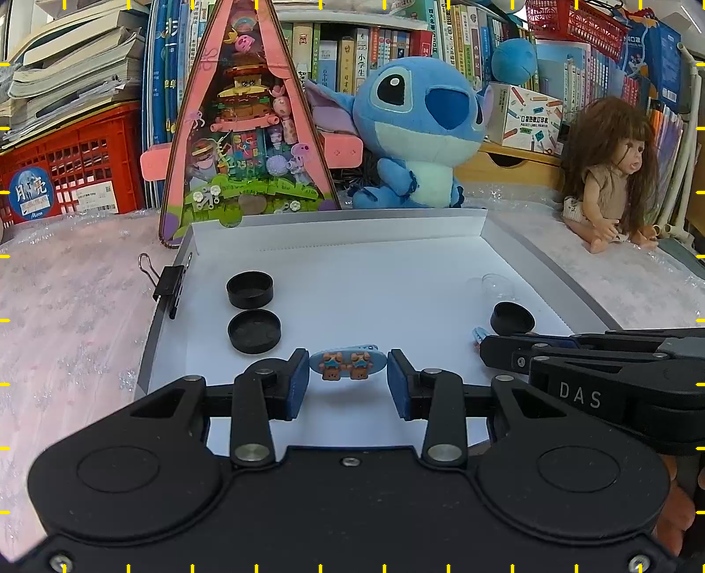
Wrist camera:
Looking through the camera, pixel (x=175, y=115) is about 12.2 in away.
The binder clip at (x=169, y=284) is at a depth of 7.3 in.
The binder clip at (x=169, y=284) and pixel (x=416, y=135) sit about 9.5 in from each other.
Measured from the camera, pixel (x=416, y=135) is 11.1 in away.
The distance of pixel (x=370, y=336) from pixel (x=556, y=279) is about 6.8 in.
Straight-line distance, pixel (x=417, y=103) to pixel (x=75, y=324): 13.5 in.
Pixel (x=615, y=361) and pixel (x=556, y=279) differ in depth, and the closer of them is pixel (x=615, y=361).
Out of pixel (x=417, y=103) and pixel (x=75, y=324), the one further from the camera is pixel (x=417, y=103).
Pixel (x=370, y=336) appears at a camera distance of 8.2 in.
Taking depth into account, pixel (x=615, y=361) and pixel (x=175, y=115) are 17.1 in apart.
